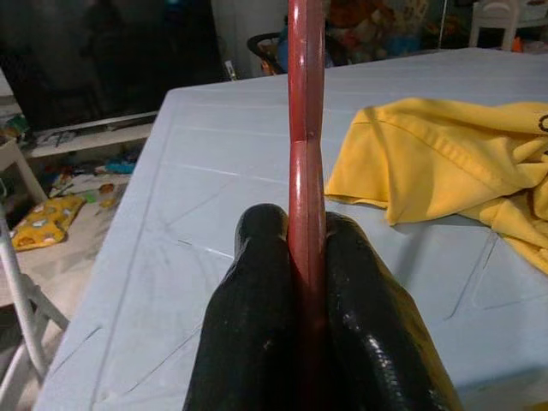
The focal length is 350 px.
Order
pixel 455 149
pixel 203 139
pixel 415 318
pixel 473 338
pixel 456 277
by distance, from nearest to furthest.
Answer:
1. pixel 415 318
2. pixel 473 338
3. pixel 456 277
4. pixel 455 149
5. pixel 203 139

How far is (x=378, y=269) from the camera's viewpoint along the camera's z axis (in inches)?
2.61

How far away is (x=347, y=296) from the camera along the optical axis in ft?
0.201

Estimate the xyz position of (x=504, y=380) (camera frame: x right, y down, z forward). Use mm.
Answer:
(105, 81, 160)

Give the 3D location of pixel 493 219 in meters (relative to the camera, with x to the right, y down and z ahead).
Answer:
(0.147, 0.010, 0.235)

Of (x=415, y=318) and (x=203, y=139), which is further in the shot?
(x=203, y=139)

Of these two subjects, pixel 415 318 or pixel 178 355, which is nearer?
pixel 415 318

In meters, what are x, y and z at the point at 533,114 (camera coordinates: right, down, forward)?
(0.192, -0.068, 0.261)

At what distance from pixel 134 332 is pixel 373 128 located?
222mm

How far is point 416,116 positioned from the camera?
27.7 cm

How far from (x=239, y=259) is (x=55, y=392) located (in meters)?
0.176

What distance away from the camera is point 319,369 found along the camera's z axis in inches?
2.54

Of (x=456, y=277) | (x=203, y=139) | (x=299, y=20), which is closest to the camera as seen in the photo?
(x=299, y=20)

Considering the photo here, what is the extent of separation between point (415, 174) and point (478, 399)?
0.471 feet

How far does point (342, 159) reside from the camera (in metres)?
0.287

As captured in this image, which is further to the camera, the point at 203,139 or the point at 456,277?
the point at 203,139

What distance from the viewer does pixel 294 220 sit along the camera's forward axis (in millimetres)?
77

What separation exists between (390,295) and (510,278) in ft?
0.628

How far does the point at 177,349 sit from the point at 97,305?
0.076 metres

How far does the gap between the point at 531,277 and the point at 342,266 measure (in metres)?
0.199

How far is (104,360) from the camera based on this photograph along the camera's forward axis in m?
0.192

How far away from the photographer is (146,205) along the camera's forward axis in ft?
1.117

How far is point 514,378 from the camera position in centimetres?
16.1
